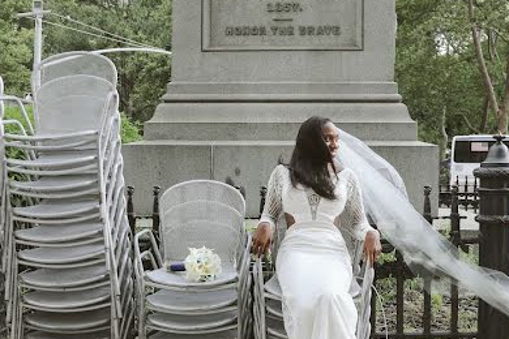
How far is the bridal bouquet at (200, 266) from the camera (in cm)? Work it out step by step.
Edge pixels: (184, 263), (221, 263)
Real size ≈ 19.7 cm
Size in the image = 221 - 184 = 37 px
Focal length ≈ 870 px
Distance from the camera = focal length · real size / size in the image = 870 · 19.7 / 37 = 463.2 cm
